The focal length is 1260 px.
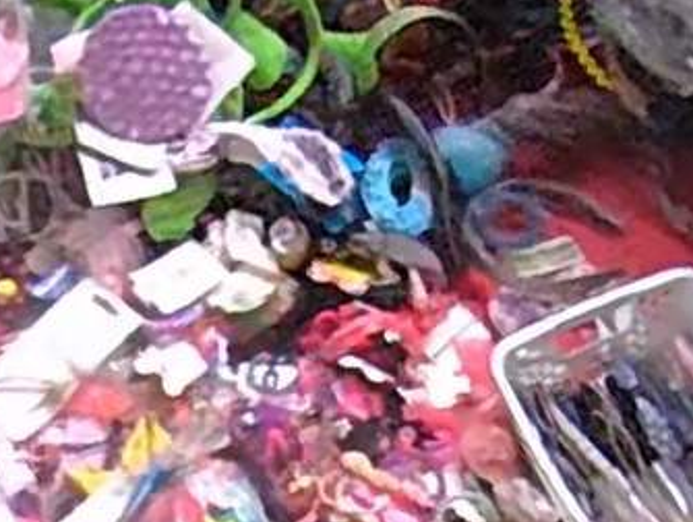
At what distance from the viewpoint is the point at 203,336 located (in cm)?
98.1

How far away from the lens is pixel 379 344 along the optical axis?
1.000 m

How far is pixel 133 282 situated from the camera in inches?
38.26

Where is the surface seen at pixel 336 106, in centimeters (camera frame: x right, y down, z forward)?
(-0.9, -13.0, 108.2)

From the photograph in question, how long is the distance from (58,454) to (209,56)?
0.320m

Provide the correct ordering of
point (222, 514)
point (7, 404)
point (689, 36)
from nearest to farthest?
point (222, 514), point (7, 404), point (689, 36)

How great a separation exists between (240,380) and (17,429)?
0.178 meters

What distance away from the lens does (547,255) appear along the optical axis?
109.3 cm

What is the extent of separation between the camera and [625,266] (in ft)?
3.639

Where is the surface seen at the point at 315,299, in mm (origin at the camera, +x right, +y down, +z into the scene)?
(-25, 31, 1018)

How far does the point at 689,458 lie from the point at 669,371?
0.072 metres

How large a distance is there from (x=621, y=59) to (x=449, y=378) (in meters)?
0.355

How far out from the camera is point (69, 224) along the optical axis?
100.6 centimetres

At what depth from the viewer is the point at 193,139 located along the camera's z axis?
985mm

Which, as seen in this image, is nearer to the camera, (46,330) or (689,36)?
(46,330)

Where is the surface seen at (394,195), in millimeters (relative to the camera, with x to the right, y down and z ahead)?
(40, -54, 1053)

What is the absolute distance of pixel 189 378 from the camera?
3.123 feet

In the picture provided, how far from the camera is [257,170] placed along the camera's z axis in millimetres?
1023

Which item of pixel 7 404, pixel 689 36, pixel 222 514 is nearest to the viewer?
pixel 222 514

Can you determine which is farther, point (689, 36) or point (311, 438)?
point (689, 36)

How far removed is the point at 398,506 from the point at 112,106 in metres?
0.369

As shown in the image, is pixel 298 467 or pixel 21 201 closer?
pixel 298 467

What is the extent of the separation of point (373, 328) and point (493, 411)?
11.8 centimetres
